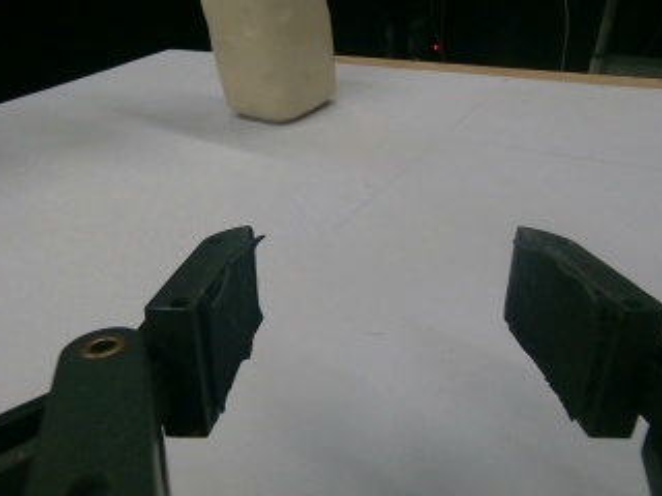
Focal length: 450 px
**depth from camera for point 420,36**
186.8 cm

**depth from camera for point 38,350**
19.4 cm

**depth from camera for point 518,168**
27.1 cm

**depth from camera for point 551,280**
8.5 cm

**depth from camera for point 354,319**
18.6 cm

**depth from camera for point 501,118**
33.6 cm

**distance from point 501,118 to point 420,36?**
174.2 cm

